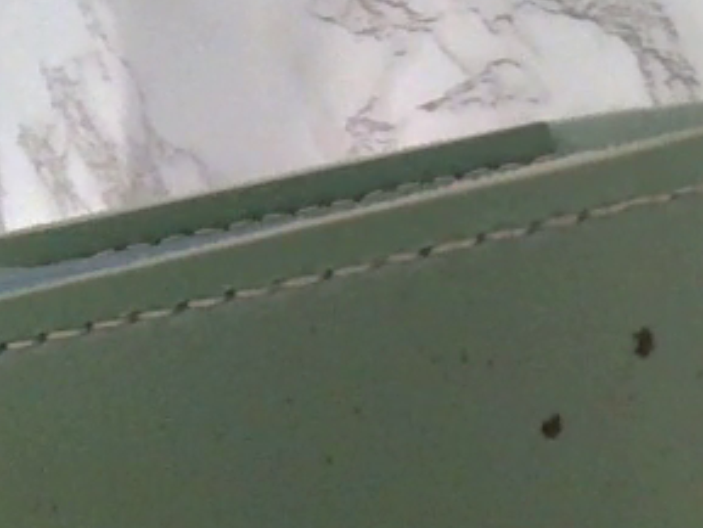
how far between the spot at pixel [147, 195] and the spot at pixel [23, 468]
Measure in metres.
0.266
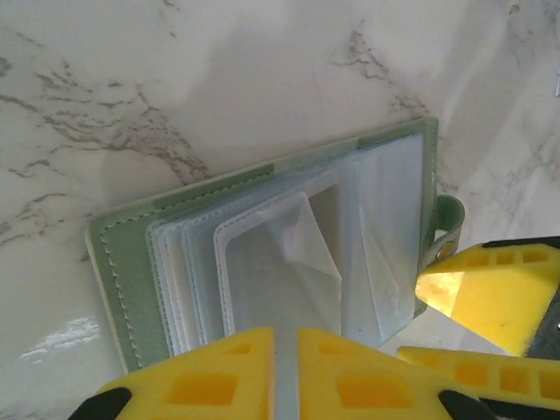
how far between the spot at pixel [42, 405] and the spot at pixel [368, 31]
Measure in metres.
0.153
